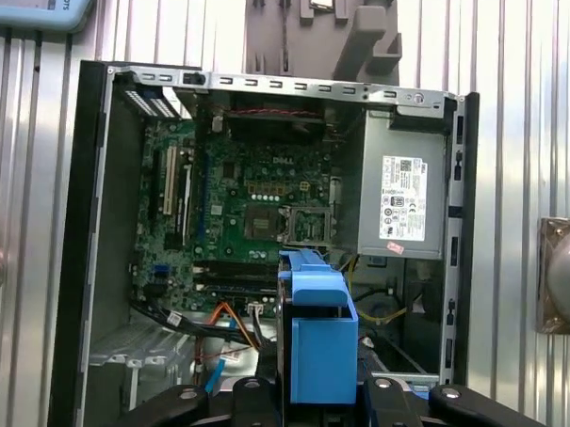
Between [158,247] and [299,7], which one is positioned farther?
[299,7]

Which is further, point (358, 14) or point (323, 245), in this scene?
point (323, 245)

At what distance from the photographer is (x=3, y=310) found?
1.586 feet

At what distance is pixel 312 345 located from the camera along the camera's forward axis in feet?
0.371

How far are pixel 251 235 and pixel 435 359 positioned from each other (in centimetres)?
25.2

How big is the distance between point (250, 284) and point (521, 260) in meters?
0.375

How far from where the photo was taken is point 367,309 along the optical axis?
48.9cm

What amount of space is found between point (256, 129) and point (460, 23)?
36.6cm

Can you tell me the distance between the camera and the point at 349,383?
0.371 feet

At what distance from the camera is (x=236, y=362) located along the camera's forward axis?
1.411 ft

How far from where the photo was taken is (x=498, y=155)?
0.518m

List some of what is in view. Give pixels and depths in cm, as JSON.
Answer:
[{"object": "disk", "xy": [317, 334], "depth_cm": 11.3}]

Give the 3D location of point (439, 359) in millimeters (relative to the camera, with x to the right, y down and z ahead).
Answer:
(139, 132, 334)

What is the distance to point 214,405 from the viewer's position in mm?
109

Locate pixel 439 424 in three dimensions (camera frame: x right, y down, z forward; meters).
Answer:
(0.043, 0.059, 0.103)

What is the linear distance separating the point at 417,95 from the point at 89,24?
448mm

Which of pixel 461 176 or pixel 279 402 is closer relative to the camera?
pixel 279 402

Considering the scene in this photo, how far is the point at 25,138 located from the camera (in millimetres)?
494
